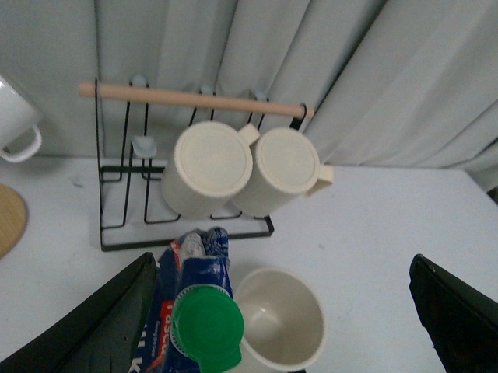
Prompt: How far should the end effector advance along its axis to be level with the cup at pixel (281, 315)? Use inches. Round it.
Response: approximately 6 in

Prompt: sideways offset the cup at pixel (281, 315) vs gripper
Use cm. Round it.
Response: 3 cm to the right

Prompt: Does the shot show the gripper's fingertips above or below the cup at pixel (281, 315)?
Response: above

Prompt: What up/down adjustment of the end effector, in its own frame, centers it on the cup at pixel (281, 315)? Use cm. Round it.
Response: 23 cm down

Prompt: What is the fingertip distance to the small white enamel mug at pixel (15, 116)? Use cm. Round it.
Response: approximately 28 cm

